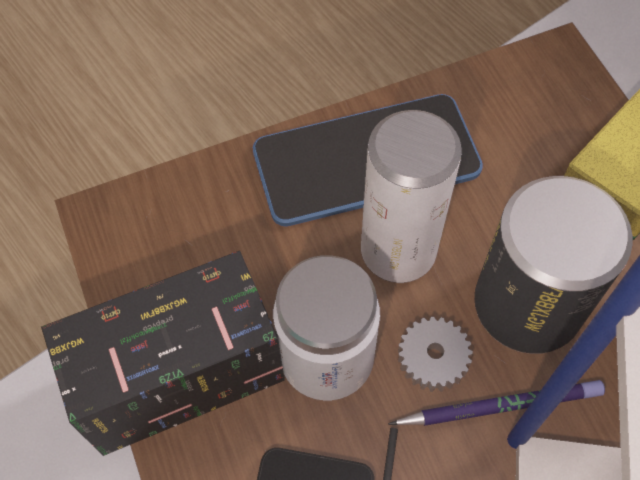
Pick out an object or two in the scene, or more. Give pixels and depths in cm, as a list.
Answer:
- box (164, 354): 47.6 cm
- jar (326, 326): 46.3 cm

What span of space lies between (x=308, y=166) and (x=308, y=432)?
195 millimetres

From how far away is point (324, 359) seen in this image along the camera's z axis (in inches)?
18.64

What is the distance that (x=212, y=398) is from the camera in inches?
20.49

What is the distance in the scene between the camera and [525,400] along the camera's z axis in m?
0.53

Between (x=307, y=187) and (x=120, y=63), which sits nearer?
(x=307, y=187)

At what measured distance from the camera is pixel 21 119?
1.65 m

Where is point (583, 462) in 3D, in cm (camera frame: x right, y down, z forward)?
(16.1, 13.6, 51.3)

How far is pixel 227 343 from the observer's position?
47.9 cm

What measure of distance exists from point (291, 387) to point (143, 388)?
11.4 cm

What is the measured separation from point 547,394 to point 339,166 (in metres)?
0.25

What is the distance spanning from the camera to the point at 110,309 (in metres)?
0.49

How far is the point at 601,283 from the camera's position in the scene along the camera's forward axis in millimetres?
463

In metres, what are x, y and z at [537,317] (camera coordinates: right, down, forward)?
(0.130, 0.046, 0.501)

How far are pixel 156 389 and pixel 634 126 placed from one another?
0.38 metres

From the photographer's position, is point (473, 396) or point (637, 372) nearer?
point (637, 372)

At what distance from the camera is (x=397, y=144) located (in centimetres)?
47.4

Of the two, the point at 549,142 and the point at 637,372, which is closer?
the point at 637,372
